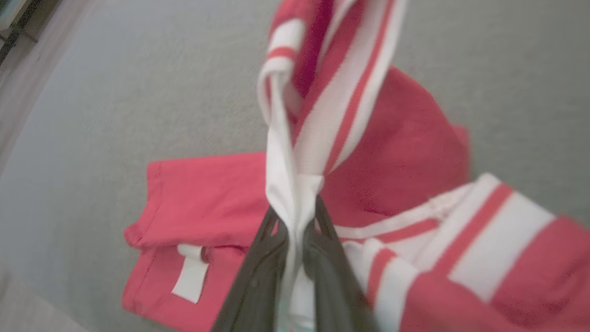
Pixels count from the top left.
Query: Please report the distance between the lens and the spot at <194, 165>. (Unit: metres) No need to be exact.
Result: About 0.25 m
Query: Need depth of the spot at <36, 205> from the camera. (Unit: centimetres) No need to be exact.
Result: About 36 cm
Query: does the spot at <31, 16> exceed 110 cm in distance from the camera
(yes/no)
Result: Yes
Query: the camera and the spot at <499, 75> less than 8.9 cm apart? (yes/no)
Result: No
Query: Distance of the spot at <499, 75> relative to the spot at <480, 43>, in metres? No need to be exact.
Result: About 0.03 m
